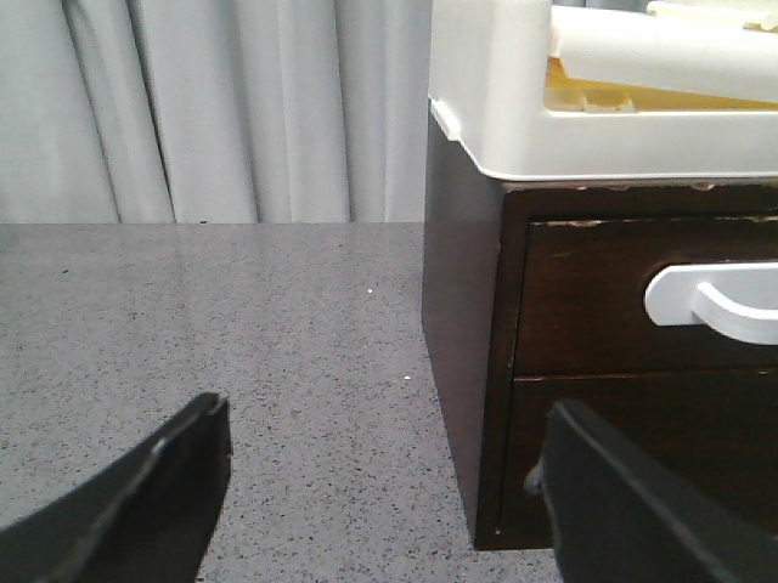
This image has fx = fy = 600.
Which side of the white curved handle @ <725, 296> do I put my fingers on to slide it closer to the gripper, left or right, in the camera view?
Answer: right
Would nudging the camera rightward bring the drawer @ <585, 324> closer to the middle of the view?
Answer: yes
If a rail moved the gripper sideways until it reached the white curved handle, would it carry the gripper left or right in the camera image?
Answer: right
